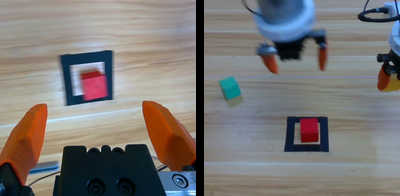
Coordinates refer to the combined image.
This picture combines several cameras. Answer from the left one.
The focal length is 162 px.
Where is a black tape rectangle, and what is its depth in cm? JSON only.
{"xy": [66, 79], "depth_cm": 31.4}
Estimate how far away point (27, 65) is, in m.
0.294
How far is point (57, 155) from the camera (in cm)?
38.0
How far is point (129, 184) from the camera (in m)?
0.063
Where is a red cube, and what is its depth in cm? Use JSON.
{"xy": [94, 86], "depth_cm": 29.0}
